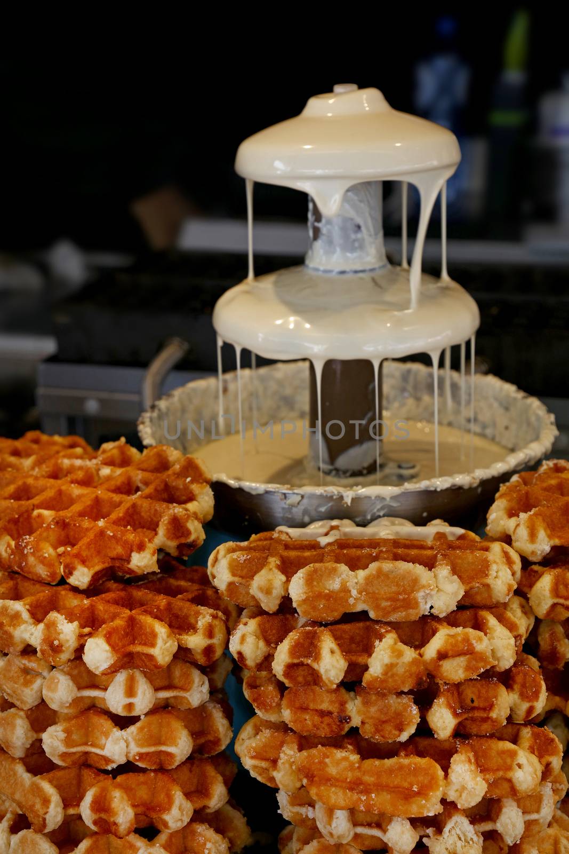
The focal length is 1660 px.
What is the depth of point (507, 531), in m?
0.88
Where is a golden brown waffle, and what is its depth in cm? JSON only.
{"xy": [384, 766], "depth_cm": 81.0}
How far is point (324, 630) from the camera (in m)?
0.83
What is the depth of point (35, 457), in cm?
97.1
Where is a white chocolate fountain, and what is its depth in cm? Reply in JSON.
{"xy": [351, 341], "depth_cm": 92.6}
